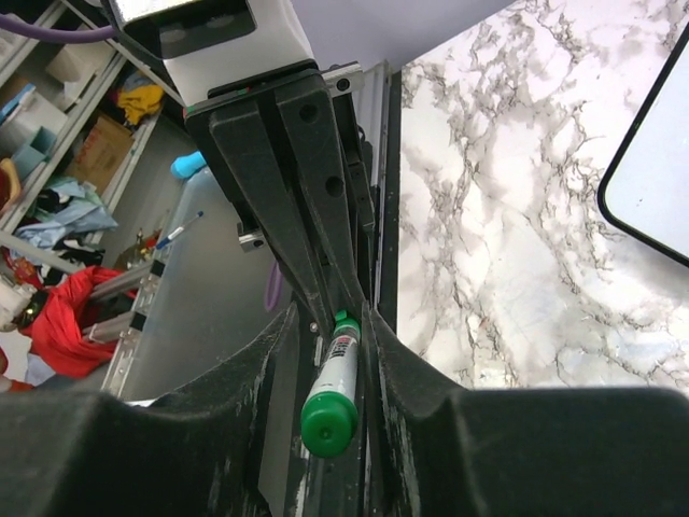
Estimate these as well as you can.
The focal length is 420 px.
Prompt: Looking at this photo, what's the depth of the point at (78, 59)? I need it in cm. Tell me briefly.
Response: It's 212.7 cm away.

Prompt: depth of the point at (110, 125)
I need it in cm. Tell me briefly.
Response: About 221.7 cm from the camera.

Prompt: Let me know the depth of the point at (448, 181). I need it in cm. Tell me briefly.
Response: Close to 49.5 cm.

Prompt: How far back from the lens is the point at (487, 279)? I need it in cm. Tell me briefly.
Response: Depth: 40.2 cm.

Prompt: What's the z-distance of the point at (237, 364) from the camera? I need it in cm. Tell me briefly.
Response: Looks like 9.7 cm.

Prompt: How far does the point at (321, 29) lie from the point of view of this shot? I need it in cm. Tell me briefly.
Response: Its depth is about 68.6 cm.

